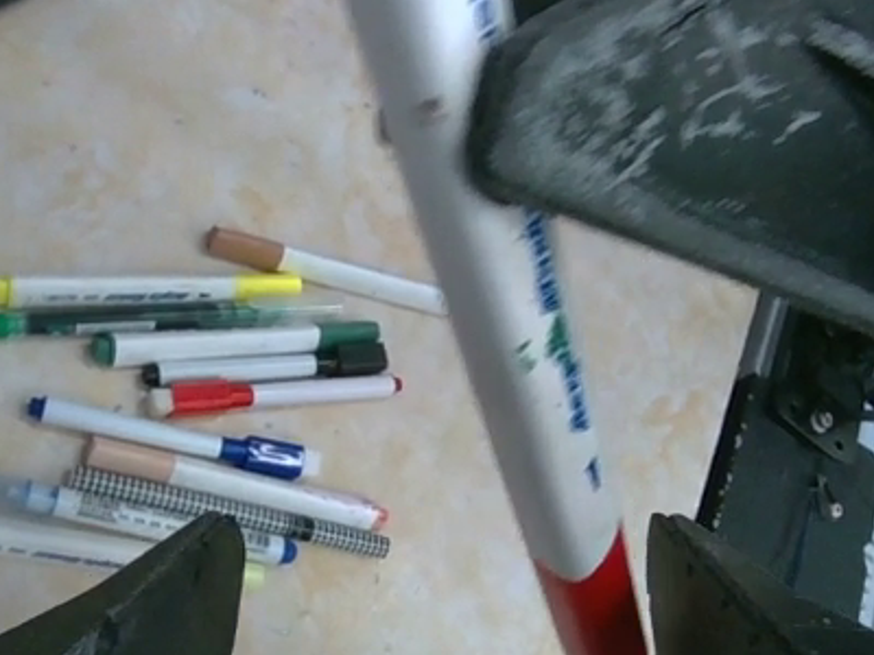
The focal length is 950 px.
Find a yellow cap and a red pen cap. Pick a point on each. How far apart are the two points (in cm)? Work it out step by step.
Yellow cap: pixel (258, 282), depth ≈ 39.4 cm
Red pen cap: pixel (208, 396), depth ≈ 36.9 cm
Gap in the image plane ≈ 5.0 cm
Depth gap = 39.4 − 36.9 = 2.5 cm
Total distance = √(gap in the image plane² + depth gap²) = √(5.0² + 2.5²) = 5.6 cm
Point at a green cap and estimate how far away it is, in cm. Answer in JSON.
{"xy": [337, 330], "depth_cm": 40.9}
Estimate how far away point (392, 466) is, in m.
0.416
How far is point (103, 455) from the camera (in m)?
0.345
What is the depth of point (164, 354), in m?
0.367
